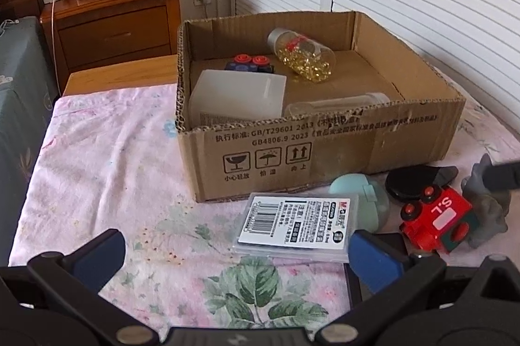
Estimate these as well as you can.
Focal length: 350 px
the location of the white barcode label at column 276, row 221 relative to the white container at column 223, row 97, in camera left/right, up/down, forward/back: 40 mm to the right, 99 mm down and 52 mm back
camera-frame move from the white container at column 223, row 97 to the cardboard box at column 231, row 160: 8 mm to the right, 54 mm down and 47 mm back
